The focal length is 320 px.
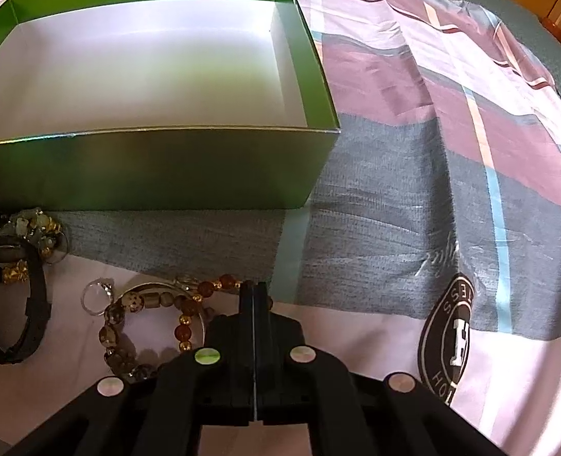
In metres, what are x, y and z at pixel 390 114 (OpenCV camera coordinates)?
(0.095, -0.095, 0.246)

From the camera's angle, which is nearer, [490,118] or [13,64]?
[13,64]

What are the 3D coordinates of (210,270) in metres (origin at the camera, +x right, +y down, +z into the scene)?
(-0.038, 0.023, 0.168)

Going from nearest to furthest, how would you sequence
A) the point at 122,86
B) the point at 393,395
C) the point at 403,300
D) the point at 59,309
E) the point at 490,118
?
1. the point at 393,395
2. the point at 59,309
3. the point at 403,300
4. the point at 122,86
5. the point at 490,118

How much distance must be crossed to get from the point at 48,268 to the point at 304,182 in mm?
157

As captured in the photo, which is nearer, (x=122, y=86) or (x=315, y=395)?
(x=315, y=395)

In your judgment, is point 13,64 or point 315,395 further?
point 13,64

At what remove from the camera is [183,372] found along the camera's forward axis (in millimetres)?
71

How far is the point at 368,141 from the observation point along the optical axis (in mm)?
229

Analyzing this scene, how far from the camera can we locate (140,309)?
0.490ft

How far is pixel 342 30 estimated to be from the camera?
29.8 centimetres

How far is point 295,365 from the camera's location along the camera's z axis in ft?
0.26

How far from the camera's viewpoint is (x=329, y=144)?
0.454ft

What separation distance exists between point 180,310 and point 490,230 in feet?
0.77

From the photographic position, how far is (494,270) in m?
0.20

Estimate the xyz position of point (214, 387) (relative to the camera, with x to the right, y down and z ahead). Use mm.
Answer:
(-16, 41, 73)

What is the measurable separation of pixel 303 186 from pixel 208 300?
7.9 centimetres

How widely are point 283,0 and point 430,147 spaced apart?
6.54 inches

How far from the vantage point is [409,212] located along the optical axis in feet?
0.68

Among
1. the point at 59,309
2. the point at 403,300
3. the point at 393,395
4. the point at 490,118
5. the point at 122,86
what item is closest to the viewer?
the point at 393,395

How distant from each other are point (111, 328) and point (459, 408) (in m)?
0.21

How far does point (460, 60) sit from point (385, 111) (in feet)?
0.69

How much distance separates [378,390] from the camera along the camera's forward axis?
0.07 meters
